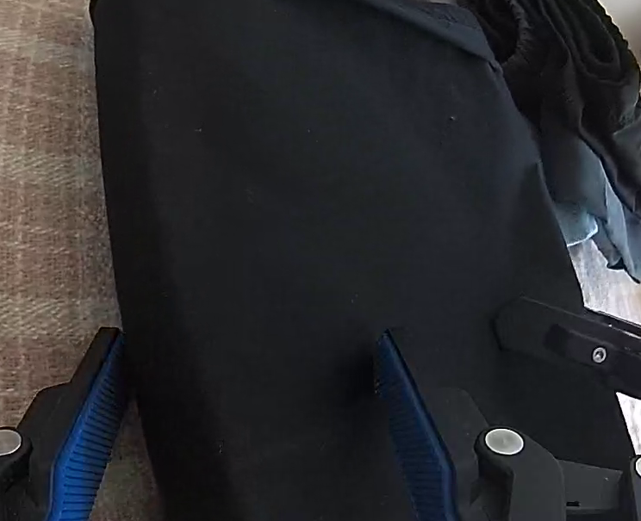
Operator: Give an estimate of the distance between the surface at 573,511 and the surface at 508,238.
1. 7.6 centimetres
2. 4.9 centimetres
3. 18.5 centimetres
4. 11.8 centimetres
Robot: 4. 11.8 centimetres
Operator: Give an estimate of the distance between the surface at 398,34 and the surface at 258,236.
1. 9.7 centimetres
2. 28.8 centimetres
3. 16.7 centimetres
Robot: 1. 9.7 centimetres
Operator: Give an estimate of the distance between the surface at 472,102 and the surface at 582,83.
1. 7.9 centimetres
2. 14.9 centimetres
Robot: 1. 7.9 centimetres
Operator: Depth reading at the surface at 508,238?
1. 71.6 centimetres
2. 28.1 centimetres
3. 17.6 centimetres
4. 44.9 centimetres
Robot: 3. 17.6 centimetres
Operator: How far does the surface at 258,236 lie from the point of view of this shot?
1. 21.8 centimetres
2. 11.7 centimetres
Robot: 2. 11.7 centimetres
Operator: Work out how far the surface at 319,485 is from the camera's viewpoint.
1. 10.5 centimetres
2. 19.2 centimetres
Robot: 1. 10.5 centimetres
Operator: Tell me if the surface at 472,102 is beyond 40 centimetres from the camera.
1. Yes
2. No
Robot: 2. No
